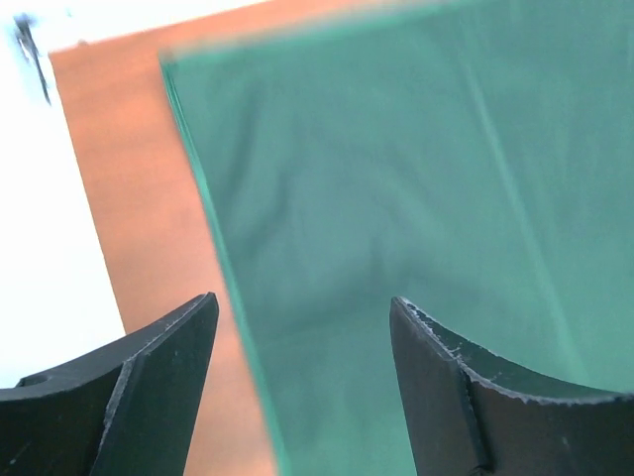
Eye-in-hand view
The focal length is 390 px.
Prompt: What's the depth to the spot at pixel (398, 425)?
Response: 11.1 inches

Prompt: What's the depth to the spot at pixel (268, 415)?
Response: 11.0 inches

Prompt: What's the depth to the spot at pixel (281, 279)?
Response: 11.6 inches

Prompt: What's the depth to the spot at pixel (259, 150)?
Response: 12.1 inches

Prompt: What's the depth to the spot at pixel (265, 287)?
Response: 11.5 inches

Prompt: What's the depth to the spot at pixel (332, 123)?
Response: 12.4 inches

